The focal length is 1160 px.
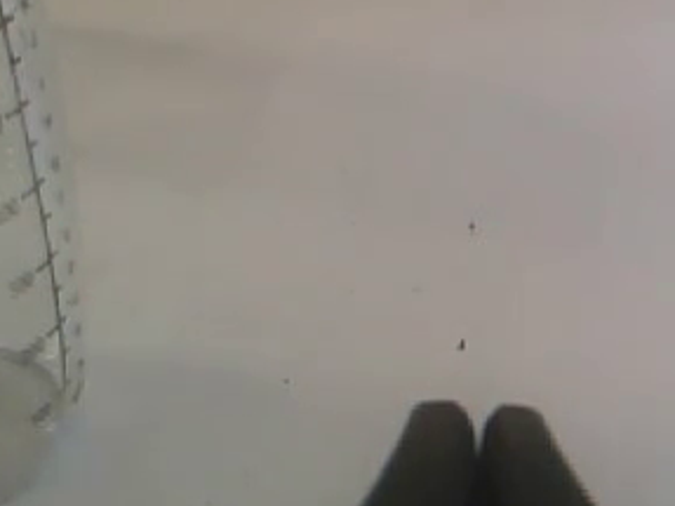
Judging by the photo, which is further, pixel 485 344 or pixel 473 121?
pixel 473 121

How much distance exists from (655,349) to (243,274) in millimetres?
108

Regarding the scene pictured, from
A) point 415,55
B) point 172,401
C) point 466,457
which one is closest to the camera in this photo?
point 466,457

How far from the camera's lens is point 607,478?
249mm

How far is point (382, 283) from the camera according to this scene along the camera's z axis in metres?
0.304

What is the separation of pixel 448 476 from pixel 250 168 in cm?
25.4

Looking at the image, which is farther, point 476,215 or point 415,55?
point 415,55

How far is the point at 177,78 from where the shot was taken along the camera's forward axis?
389mm

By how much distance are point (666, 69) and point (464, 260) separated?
0.452 feet

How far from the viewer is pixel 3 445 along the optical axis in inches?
9.75

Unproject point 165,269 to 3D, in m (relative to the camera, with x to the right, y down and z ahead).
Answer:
(-0.044, 0.004, 0.310)

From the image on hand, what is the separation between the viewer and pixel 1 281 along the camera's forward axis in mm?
233

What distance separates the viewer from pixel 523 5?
1.428 ft

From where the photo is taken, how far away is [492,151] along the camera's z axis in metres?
0.355

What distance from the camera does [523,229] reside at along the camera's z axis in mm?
323

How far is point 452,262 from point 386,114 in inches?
3.11

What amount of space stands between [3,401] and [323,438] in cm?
6.7

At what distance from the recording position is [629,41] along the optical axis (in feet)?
1.361

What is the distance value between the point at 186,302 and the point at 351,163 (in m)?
0.076

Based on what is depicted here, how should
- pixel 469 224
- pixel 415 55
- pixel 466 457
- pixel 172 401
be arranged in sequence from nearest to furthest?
pixel 466 457 < pixel 172 401 < pixel 469 224 < pixel 415 55

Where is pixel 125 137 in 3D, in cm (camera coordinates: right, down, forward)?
(-6.4, -3.5, 36.1)

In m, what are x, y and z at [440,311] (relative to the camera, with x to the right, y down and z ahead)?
(0.026, 0.015, 0.295)

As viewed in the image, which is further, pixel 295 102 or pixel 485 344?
pixel 295 102
